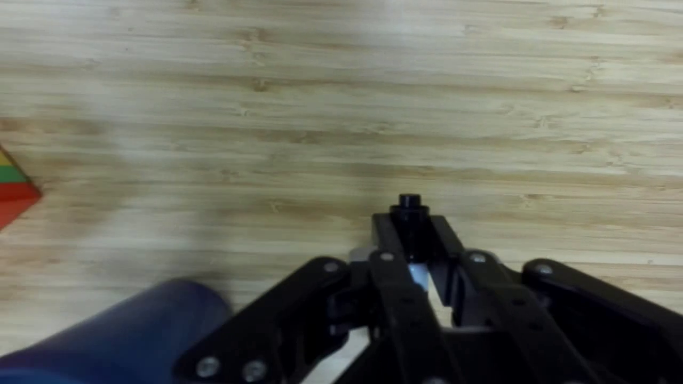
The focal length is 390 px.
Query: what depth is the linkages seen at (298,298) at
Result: 104 mm
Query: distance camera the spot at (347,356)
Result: 232 mm
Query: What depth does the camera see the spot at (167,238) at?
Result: 221 mm
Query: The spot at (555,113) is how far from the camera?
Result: 224 mm
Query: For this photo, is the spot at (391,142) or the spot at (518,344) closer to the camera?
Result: the spot at (518,344)
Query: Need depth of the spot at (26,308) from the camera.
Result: 222 mm
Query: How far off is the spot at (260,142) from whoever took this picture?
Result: 218 mm
